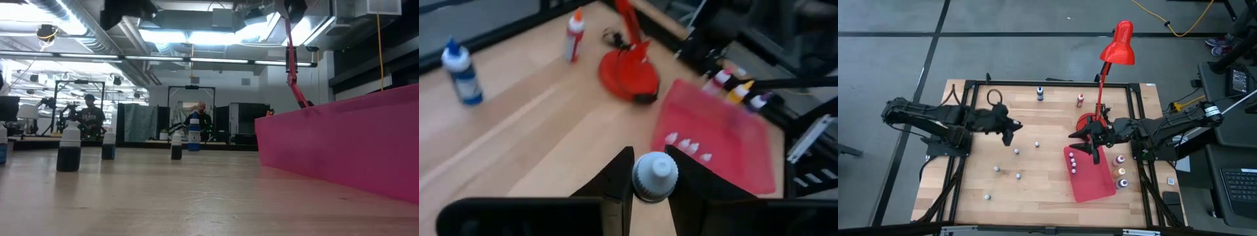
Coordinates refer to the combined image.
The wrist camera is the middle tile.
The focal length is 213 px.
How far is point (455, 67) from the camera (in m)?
0.285
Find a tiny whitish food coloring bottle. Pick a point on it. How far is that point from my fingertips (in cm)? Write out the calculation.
Where the fingertips would meet: pixel (649, 157), depth ≈ 11.0 cm
Tiny whitish food coloring bottle: pixel (654, 177), depth ≈ 7.3 cm
Forward = object depth - fingertip depth = 7.3 - 11.0 = -3.7 cm
Right of the fingertips ≈ -0.2 cm
Down from the fingertips ≈ 0.1 cm
Total distance = sqrt(forward^2 + right^2 + down^2) = sqrt((-3.7)^2 + (-0.2)^2 + 0.1^2) = 3.7 cm
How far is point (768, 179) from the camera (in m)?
0.421
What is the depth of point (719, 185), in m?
0.065
